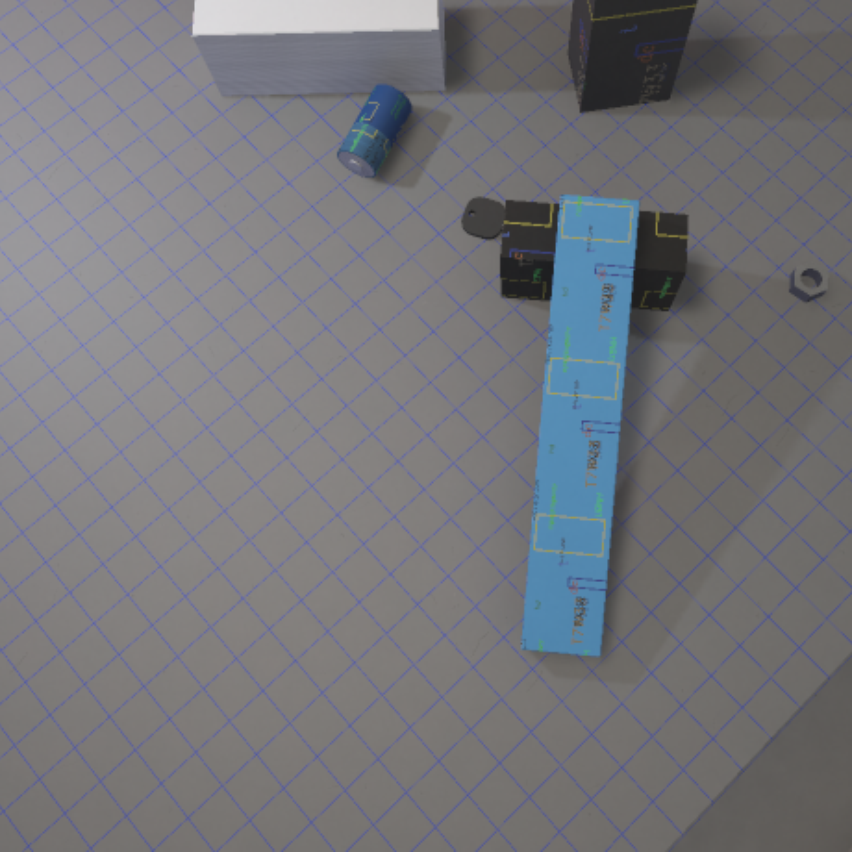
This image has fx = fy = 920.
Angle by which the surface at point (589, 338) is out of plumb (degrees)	74 degrees
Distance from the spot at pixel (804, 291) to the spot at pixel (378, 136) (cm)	26.4 cm
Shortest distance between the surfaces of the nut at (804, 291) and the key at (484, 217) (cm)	15.3 cm
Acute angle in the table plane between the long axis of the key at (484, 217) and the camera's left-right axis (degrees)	19 degrees
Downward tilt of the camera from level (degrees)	74 degrees
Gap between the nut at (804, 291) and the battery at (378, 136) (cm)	24.8 cm
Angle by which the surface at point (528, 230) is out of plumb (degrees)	90 degrees
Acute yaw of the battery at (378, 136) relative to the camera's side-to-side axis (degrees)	64 degrees
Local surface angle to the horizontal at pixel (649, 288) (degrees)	90 degrees
